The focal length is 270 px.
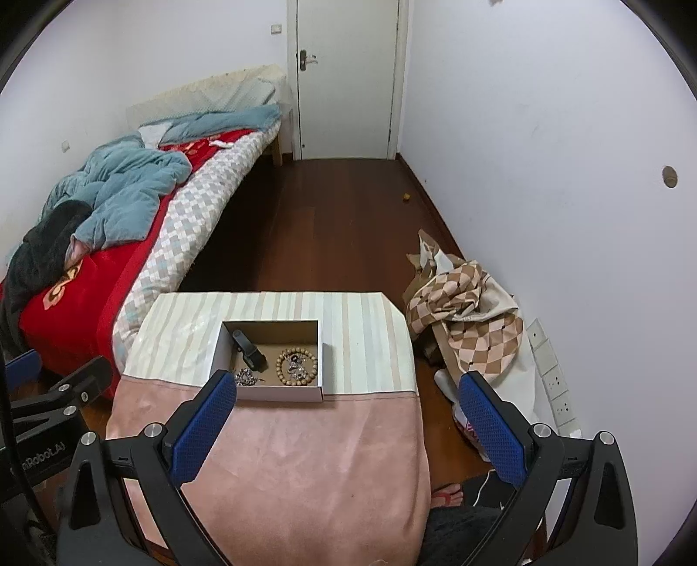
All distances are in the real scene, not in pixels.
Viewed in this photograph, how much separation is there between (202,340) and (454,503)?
0.792 metres

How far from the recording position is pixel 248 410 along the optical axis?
39.5cm

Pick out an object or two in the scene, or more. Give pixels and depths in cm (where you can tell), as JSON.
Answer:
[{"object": "silver chain", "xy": [245, 375]}, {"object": "black wristband", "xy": [248, 348], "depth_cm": 42.1}, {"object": "wooden bead bracelet", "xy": [296, 367]}, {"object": "shallow cardboard box", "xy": [316, 348]}]

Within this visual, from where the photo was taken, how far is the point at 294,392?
37.6cm

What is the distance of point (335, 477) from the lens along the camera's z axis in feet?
1.091

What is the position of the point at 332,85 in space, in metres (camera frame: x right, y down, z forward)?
(-0.115, -1.677, 1.654)

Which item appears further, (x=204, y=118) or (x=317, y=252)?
(x=204, y=118)

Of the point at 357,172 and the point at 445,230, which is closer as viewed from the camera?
the point at 445,230

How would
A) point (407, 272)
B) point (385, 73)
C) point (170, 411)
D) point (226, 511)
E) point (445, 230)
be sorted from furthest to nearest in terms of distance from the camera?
1. point (385, 73)
2. point (445, 230)
3. point (407, 272)
4. point (170, 411)
5. point (226, 511)

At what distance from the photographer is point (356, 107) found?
181.6cm

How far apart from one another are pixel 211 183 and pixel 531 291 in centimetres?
122.1

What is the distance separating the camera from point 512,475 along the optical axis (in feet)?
0.198

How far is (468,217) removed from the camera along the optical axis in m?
1.131

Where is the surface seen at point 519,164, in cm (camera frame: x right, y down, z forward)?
(58.6, -45.0, 69.7)

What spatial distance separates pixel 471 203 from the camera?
1092 mm

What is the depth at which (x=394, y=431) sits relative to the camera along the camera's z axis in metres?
0.382

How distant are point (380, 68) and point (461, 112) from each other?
110.5cm

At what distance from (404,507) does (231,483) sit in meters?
0.264
